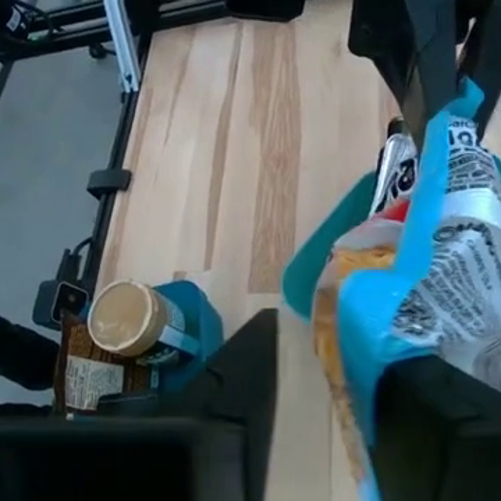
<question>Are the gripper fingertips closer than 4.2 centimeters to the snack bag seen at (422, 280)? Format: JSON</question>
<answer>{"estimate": true}</answer>
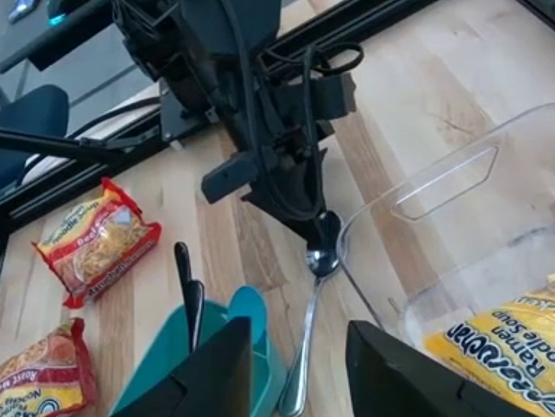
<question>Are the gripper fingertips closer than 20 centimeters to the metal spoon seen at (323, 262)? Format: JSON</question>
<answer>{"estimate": false}</answer>
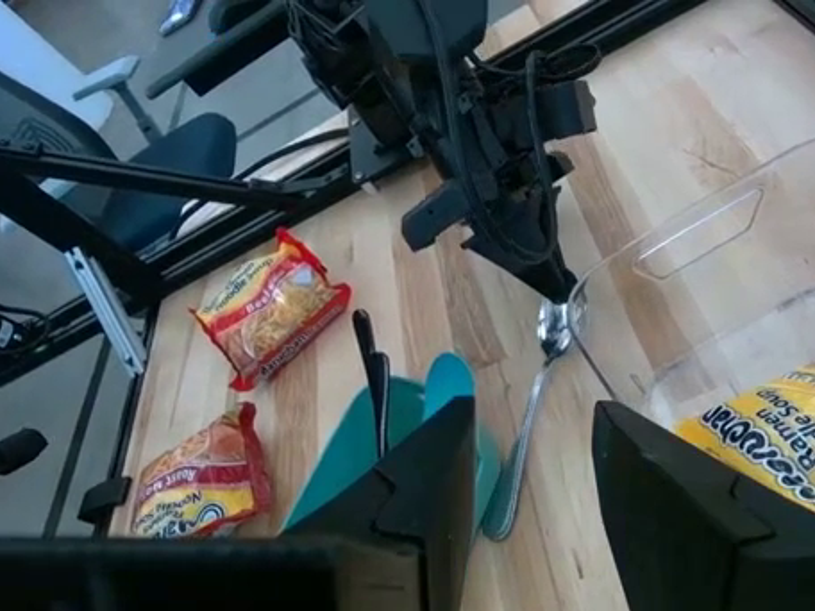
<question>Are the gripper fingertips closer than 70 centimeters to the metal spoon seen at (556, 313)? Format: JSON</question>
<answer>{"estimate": true}</answer>
